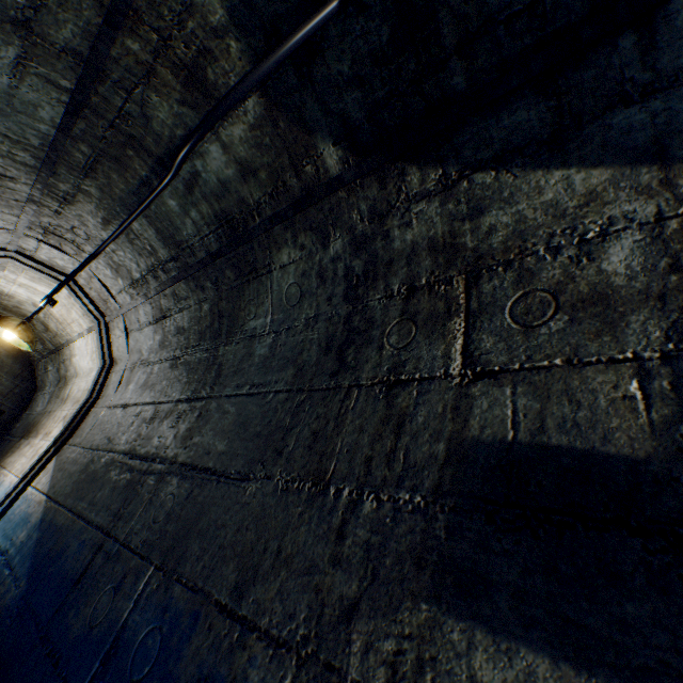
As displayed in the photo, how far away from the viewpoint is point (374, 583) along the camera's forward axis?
27.7 inches

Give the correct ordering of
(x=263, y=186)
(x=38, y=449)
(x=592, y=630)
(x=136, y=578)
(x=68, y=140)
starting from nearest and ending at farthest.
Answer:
(x=592, y=630)
(x=136, y=578)
(x=263, y=186)
(x=68, y=140)
(x=38, y=449)

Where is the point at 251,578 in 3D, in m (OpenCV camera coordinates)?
(-0.23, 0.61, 0.88)

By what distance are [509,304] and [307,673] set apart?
3.10 ft

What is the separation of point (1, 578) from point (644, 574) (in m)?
2.71

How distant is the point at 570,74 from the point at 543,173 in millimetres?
238

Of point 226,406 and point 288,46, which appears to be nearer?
point 288,46

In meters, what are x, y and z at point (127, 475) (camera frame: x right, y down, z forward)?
(-1.08, 0.68, 1.73)

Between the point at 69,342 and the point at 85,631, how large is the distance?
381 centimetres

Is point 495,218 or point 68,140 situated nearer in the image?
point 495,218

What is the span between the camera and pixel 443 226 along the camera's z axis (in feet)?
3.69

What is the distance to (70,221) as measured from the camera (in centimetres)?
233

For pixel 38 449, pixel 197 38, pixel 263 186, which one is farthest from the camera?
pixel 38 449

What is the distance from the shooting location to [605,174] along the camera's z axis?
85cm

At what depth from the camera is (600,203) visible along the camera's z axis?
33.8 inches

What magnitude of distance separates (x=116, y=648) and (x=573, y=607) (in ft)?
3.99

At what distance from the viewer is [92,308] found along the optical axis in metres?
3.13

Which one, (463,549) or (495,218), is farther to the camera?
(495,218)

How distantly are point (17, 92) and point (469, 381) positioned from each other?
82.8 inches

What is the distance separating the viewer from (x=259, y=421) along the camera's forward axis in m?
1.34

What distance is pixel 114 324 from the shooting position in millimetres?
3072

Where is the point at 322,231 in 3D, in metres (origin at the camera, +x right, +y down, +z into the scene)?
(-0.08, -0.48, 1.47)

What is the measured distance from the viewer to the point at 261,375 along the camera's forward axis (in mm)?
1530
